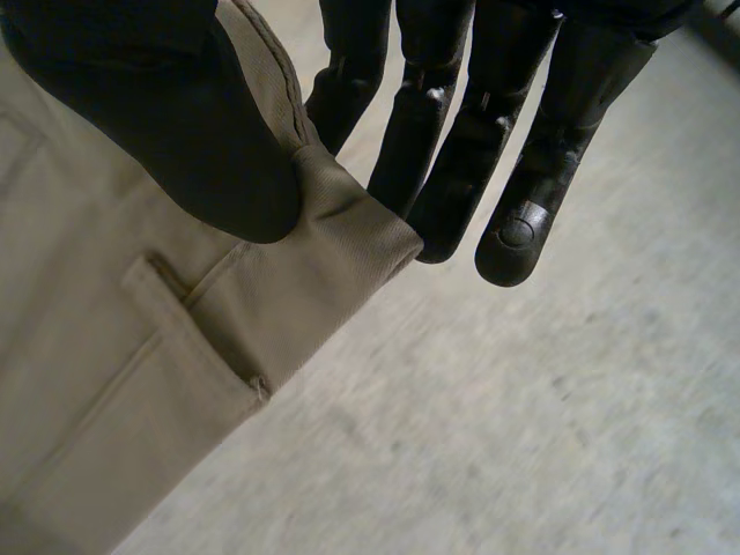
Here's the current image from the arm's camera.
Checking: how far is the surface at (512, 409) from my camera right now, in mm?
634
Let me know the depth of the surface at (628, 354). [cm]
71.1
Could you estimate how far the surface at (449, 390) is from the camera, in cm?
62.3
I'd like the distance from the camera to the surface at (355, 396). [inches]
23.3
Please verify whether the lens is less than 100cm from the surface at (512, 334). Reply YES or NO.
YES
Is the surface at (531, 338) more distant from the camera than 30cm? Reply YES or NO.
YES
